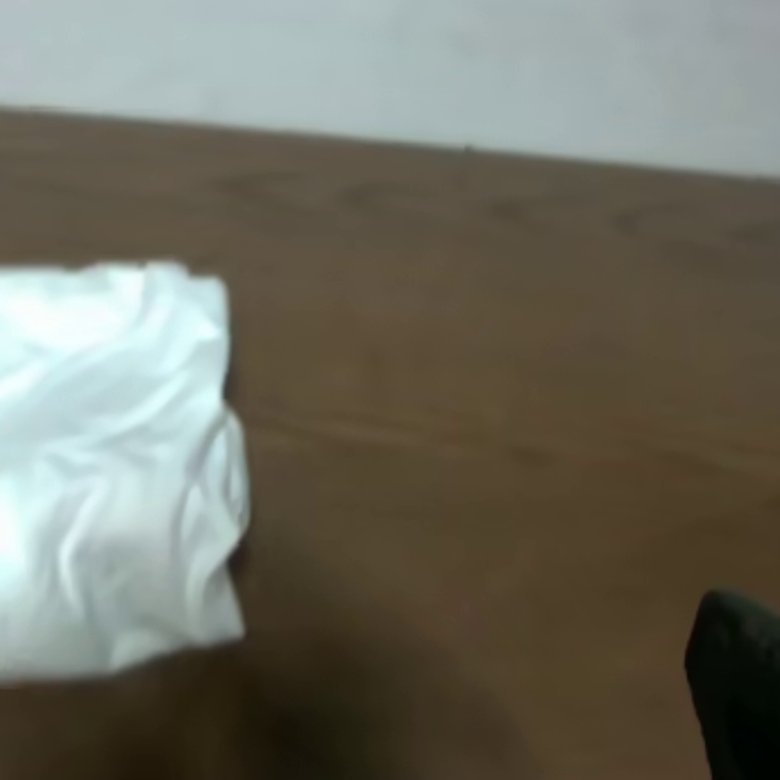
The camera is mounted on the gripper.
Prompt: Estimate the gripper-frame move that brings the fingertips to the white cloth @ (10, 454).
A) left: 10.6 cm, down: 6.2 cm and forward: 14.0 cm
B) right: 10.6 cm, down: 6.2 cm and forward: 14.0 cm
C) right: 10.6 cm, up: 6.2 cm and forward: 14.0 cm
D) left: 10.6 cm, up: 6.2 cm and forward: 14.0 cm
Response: A)

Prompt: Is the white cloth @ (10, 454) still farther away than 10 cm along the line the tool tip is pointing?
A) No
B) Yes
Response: B)

